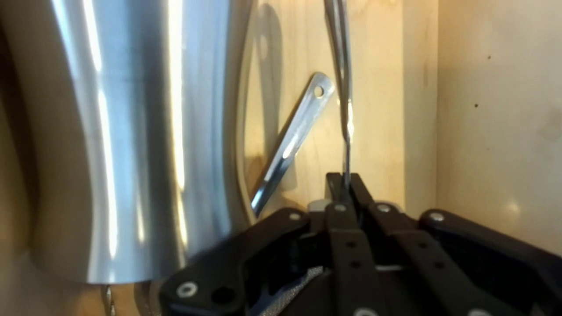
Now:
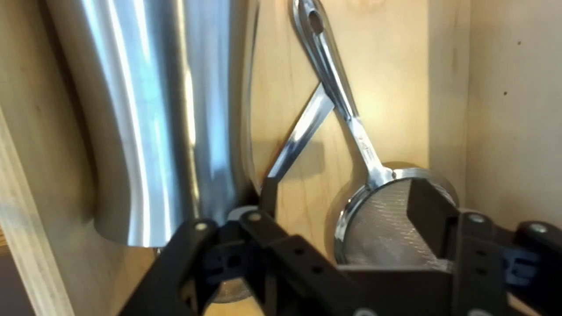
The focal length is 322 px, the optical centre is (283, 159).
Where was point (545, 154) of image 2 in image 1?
[519, 162]
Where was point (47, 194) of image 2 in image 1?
out of view
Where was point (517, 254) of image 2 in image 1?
on the gripper
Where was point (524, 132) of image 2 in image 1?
[498, 142]
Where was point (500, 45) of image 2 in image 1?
[469, 60]
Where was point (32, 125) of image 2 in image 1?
out of view
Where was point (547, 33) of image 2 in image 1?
[517, 47]
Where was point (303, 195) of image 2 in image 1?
hidden
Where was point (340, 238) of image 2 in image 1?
hidden
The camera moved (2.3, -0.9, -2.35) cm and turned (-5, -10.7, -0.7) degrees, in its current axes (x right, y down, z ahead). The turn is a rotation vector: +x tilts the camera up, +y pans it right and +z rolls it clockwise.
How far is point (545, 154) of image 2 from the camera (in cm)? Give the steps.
Same point in image 1: (519, 162)
Lens distortion: small
With the camera's turn undone = (519, 162) rotated by (5, 10.7, 0.7) degrees = (629, 136)
Shift in x = 629 − 545 = 84 px
Pixels from centre = 629 − 283 = 346 px
Depth = (focal length × move right − pixels from centre × move ahead) / shift = (322 × 2.3 − 346 × (-2.35)) / 84 = (740.6 − (-813.1)) / 84 = 1553.7 / 84 = 18.5 cm
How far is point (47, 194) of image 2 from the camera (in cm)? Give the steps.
Same point in image 1: out of view, so can't triangulate
Depth ≈ 11.5 cm
